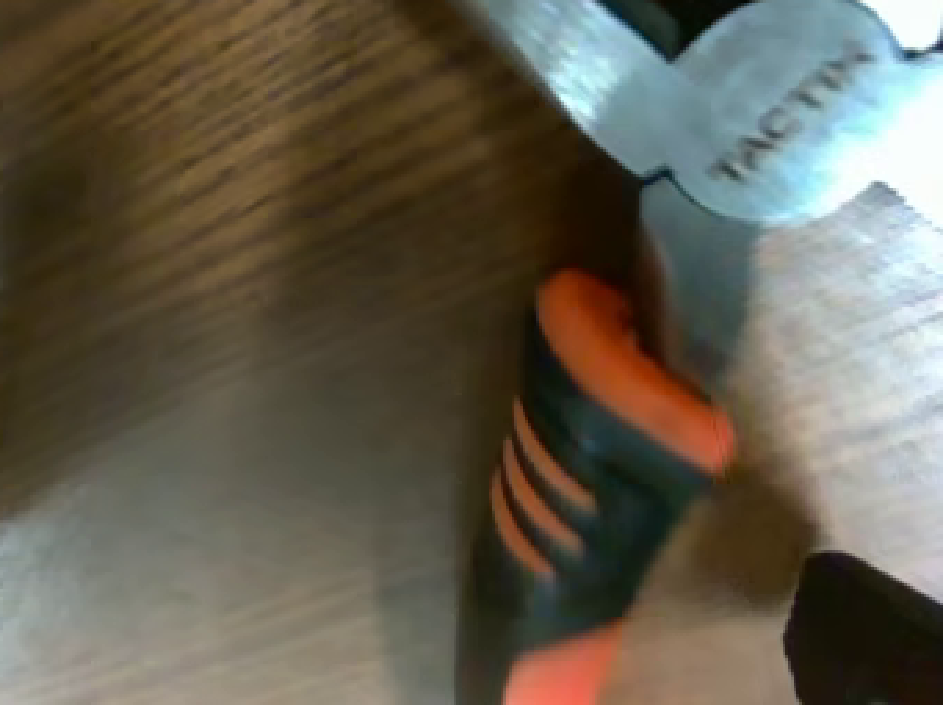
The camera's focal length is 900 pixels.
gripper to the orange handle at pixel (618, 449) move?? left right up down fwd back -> Right: 2.2 centimetres, up: 2.8 centimetres, back: 1.2 centimetres.
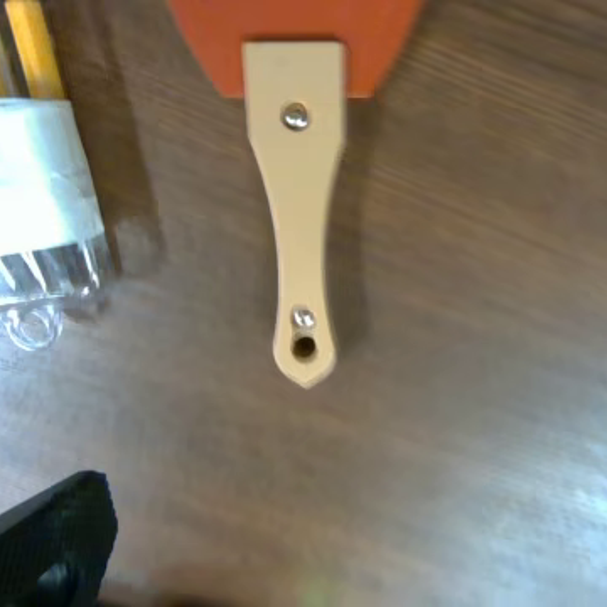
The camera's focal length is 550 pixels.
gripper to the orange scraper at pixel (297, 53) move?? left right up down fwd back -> Left: 2.6 centimetres, up: 6.7 centimetres, forward: 13.2 centimetres.
